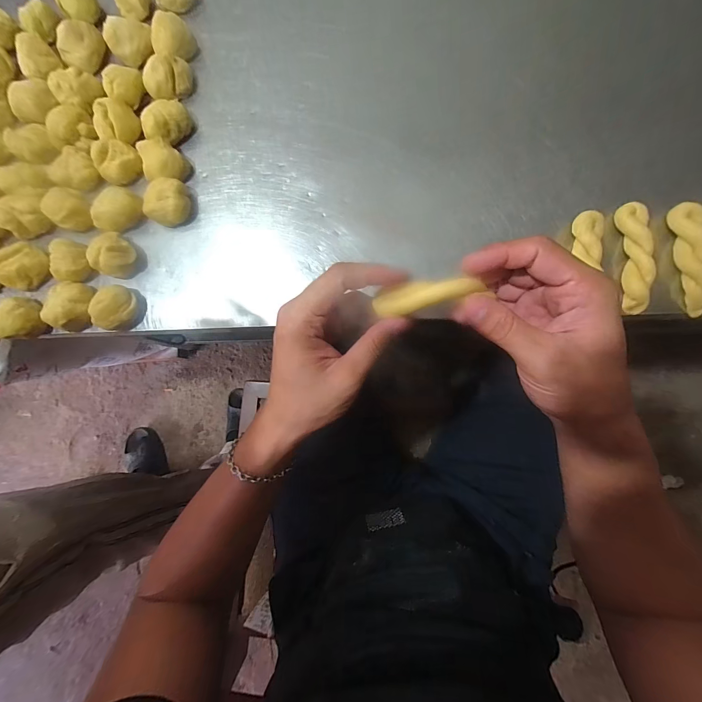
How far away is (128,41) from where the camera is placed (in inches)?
13.97

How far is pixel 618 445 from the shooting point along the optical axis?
22.5 cm

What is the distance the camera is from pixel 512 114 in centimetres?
33.6

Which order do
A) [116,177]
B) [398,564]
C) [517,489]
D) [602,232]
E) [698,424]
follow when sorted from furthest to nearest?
[698,424] → [517,489] → [398,564] → [116,177] → [602,232]

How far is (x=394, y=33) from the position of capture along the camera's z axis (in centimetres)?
34.9

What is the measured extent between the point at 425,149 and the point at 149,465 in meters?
1.181

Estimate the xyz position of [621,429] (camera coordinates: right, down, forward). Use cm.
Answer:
(18.2, 5.2, 22.3)

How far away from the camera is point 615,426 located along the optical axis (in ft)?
0.725

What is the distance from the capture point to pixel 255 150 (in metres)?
0.352

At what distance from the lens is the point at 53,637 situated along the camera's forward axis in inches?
41.07

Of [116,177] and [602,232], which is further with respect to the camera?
[116,177]

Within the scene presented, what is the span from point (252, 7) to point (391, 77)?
0.598ft

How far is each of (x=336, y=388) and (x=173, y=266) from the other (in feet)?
0.775

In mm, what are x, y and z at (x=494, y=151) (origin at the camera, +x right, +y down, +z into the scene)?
(143, -199, 332)

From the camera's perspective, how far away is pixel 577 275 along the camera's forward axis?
0.208 m

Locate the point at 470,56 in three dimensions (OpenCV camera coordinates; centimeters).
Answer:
(12.4, -30.7, 34.6)

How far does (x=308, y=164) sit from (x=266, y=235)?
0.088 metres

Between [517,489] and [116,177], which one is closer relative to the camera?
[116,177]

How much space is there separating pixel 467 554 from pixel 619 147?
46.1 centimetres

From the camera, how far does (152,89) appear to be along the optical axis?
13.87 inches

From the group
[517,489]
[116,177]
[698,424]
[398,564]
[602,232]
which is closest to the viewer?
[602,232]

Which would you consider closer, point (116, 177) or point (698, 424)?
point (116, 177)

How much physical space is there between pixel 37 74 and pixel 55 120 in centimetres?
6.8
